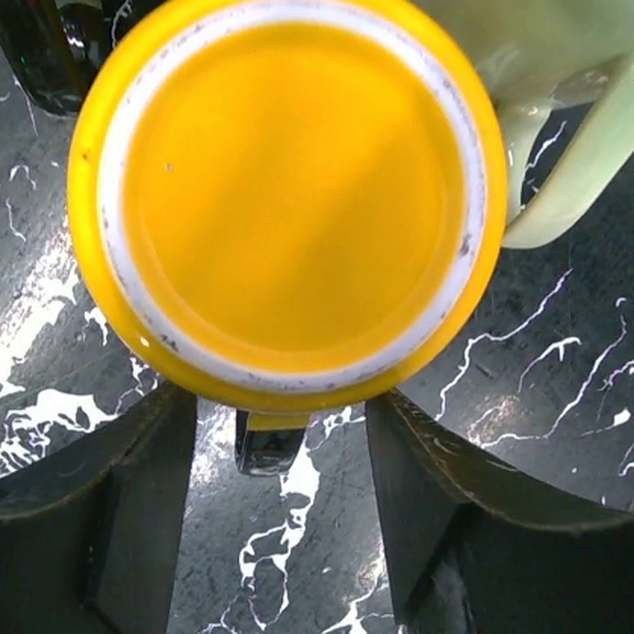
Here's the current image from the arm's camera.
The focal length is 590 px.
1. In terms of the image's left and right, which way does the pale green mug located at 560,24 go to reach the yellow mug located at 288,198?
left
2. Is the yellow mug located at 288,198 narrow enough to go between the gripper's fingers at their full opening of 10 centimetres?
Yes.
3. To be placed on the yellow mug located at 288,198, does the pale green mug located at 560,24 have to go down or up in the frame?
down
